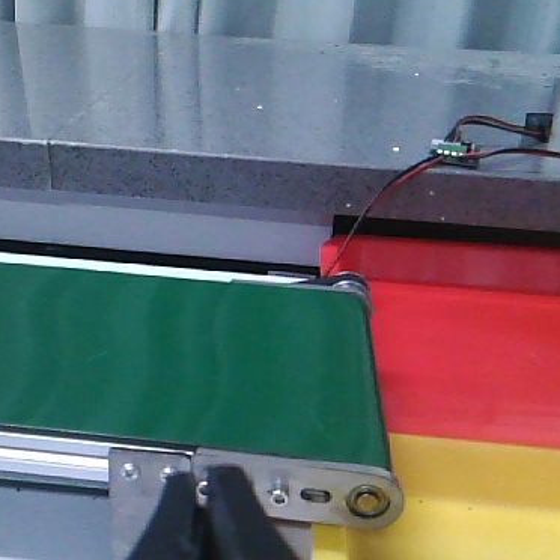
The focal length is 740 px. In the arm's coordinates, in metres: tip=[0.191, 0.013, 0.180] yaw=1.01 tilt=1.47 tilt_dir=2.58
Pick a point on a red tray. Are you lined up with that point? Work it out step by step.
Red tray: at (535, 359)
Going straight down, the gripper lands: below the image
Offset right in the image ≈ 0.216 m
Offset up in the image ≈ 0.337 m
Image right, in the arm's axes = (cos(yaw), sin(yaw)) = (cos(1.01), sin(1.01)) = (0.532, 0.847)
Image up, in the arm's axes = (-sin(yaw), cos(yaw)) = (-0.847, 0.532)
Move = offset right × image right + offset up × image up = 0.216 × (0.532, 0.847) + 0.337 × (-0.847, 0.532) = (-0.171, 0.362) m
Goal = tip + move = (0.191, 0.013) + (-0.171, 0.362) = (0.020, 0.375) m
Length of the move = √((-0.171)² + 0.362²) = 0.400 m
Lined up (within 0.02 m)? 0.400 ≥ 0.02, so no
